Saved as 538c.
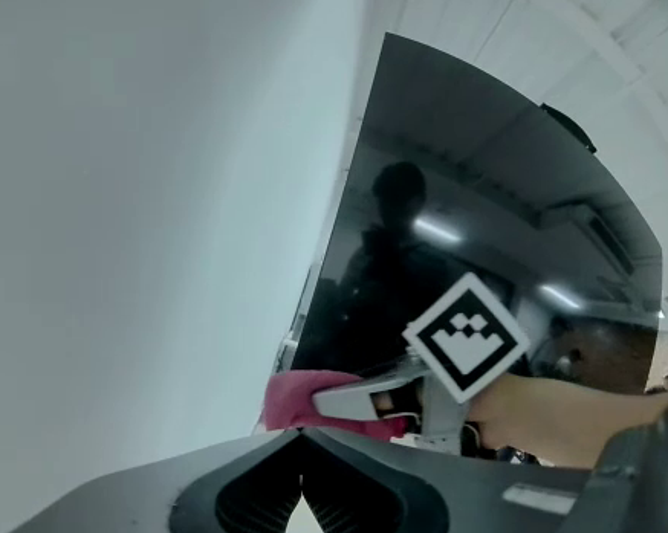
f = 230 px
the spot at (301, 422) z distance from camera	19.8 cm
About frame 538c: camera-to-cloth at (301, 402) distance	21.0 cm
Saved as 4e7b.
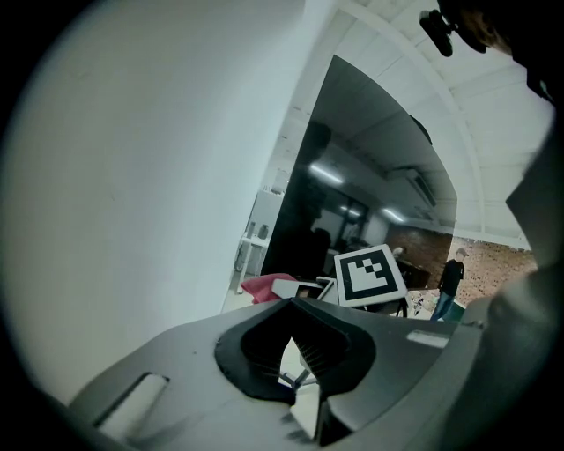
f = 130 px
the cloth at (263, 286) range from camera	21.4 cm
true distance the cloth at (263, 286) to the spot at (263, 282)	0.8 cm
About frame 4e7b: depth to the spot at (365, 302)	10.3 cm
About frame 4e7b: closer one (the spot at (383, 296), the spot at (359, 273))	the spot at (383, 296)
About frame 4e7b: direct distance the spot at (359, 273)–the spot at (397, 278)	3.9 cm
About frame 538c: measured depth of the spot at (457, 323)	15.4 cm
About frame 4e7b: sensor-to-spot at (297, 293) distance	17.5 cm
